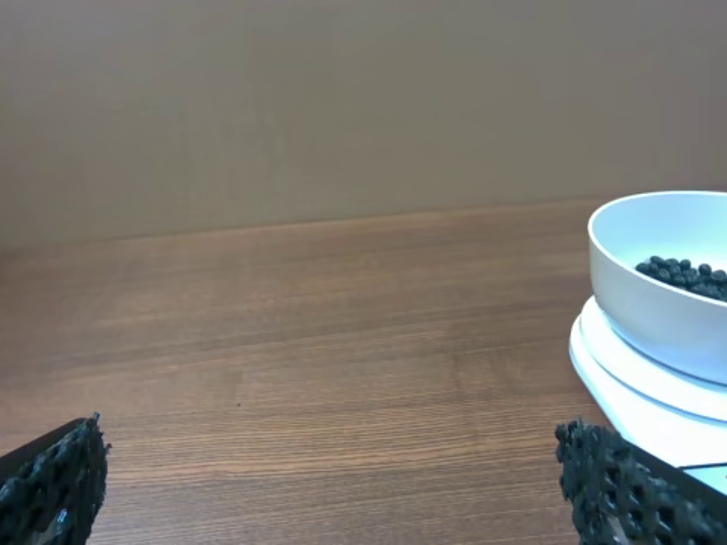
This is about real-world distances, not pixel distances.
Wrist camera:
The spot at (568, 286) and the spot at (692, 186) are 0.321 metres apart.
Comparing the spot at (568, 286) and the spot at (443, 474), the more distant object is the spot at (568, 286).
The distance between the camera and the spot at (214, 114) comes out to 0.560 metres.
The estimated depth of the spot at (138, 171) from the camera is 0.586 metres.
Of the spot at (441, 121) and the spot at (639, 295), the more remote from the camera is the spot at (441, 121).
Relative to the camera, the spot at (692, 186) sits at a depth of 0.637 metres.
